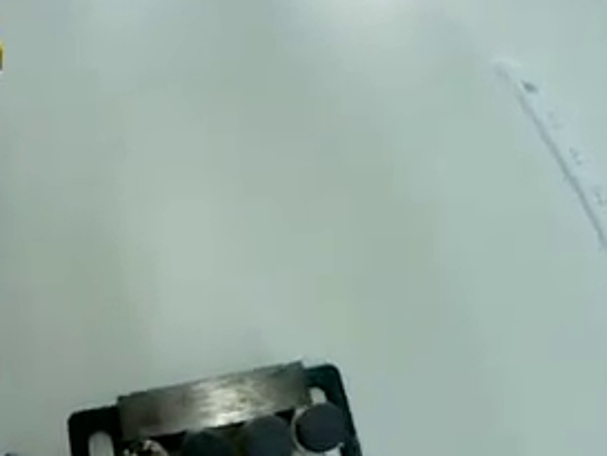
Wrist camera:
Which one is more in the foreground, the surface at (283, 219) or the surface at (219, 83)? -> Depth-wise, of the surface at (283, 219) and the surface at (219, 83), the nearer is the surface at (283, 219).
Which one is more in the foreground, the surface at (563, 261) or the surface at (150, 216)? -> Depth-wise, of the surface at (563, 261) and the surface at (150, 216), the nearer is the surface at (150, 216).
From the camera, how far is the surface at (114, 176)? -> The surface at (114, 176) has a depth from the camera of 26.7 centimeters.
Along the viewing direction, how far away is the surface at (379, 210)? -> The distance between the lens and the surface at (379, 210) is 30.1 centimeters.
